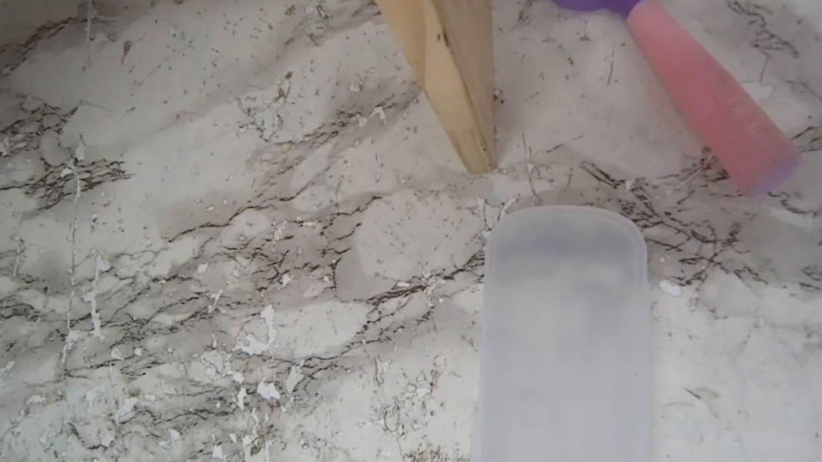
What's the depth to the pink handle near column 721, row 112?
(A) 0.078 m
(B) 0.131 m
(C) 0.221 m
C
Looking at this picture, how long is the pink handle near column 721, row 112?
(A) 0.067 m
(B) 0.103 m
B
